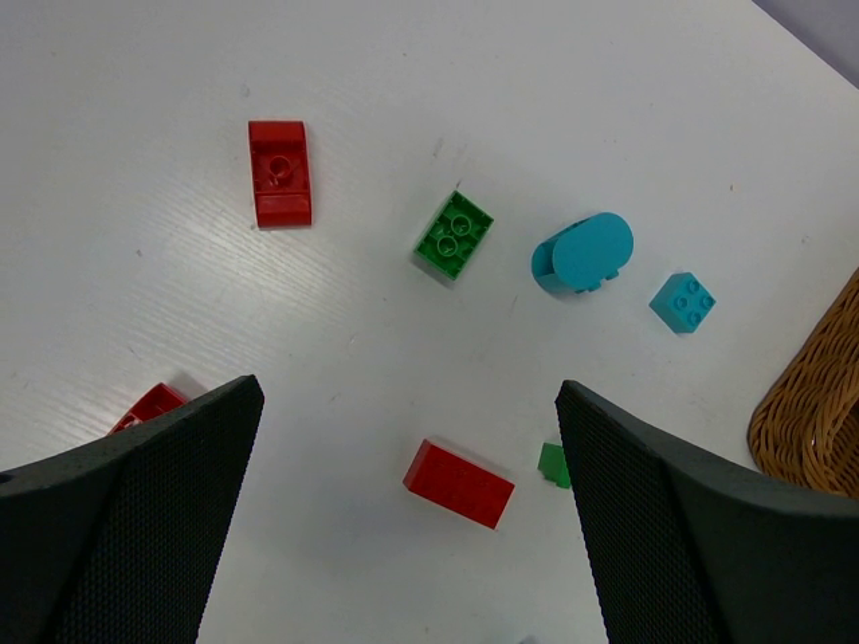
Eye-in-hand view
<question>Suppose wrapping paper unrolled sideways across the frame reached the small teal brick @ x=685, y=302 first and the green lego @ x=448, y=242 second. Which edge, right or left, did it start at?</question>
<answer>right</answer>
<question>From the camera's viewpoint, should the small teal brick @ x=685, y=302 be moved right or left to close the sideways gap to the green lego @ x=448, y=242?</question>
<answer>left</answer>
